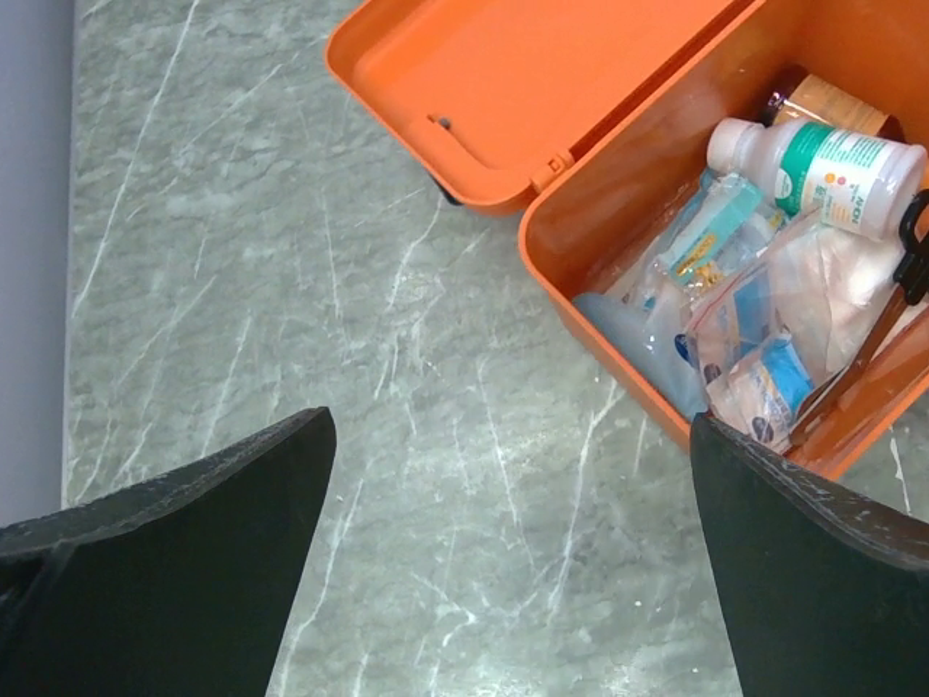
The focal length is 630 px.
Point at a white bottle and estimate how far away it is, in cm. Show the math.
Position in the image: (851, 173)
Edge pixels: (805, 209), (824, 126)
Apparent span = √((824 - 805)² + (209 - 126)²) = 85 px
Physical span ≈ 4.0 cm
Depth = focal length × physical span / apparent span = 630 × 4.0 / 85 = 29.6 cm
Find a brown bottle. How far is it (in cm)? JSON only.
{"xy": [804, 98], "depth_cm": 33.3}
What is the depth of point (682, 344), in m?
0.312
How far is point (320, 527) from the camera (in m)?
0.375
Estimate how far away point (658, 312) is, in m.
0.315
